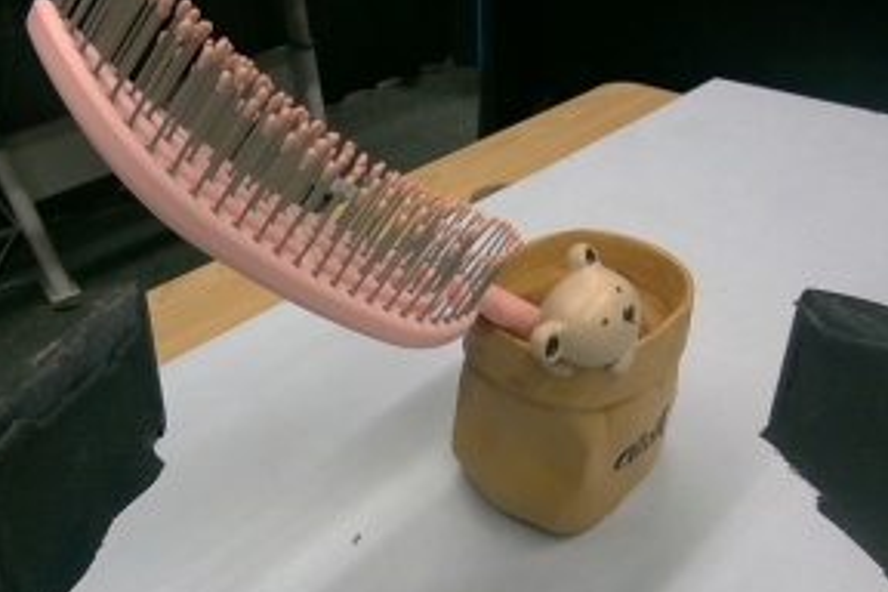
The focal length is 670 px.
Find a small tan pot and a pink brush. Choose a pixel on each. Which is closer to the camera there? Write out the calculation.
Small tan pot: pixel (556, 439), depth ≈ 20.9 cm
Pink brush: pixel (368, 248), depth ≈ 14.5 cm
Comparison: 14.5 < 20.9
Answer: pink brush
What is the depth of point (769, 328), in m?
0.316
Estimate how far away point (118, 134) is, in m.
0.110
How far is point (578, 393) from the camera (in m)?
0.196
